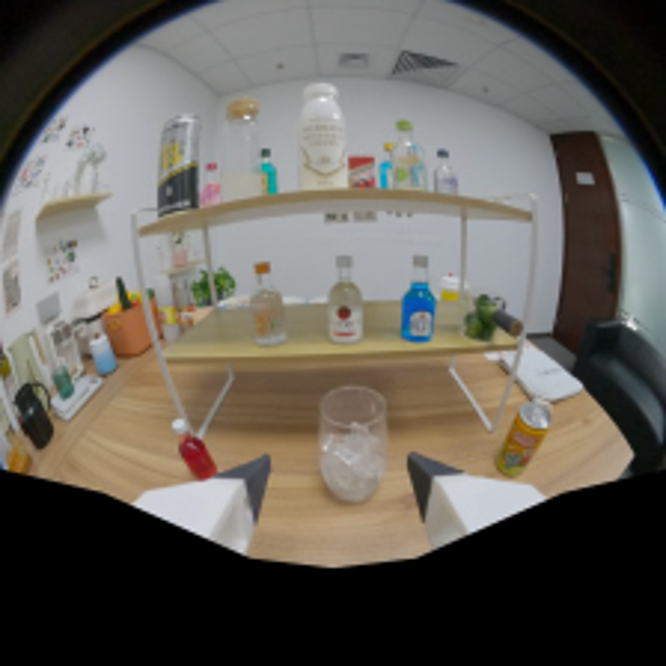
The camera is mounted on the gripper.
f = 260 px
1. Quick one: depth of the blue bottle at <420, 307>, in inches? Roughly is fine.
11
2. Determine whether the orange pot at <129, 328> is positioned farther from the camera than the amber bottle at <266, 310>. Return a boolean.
true
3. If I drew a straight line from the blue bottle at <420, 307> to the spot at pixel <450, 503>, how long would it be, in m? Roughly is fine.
0.23
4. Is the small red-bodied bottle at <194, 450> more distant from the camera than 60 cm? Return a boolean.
false
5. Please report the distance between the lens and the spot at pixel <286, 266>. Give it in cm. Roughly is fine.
202
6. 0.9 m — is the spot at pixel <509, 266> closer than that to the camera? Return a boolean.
false
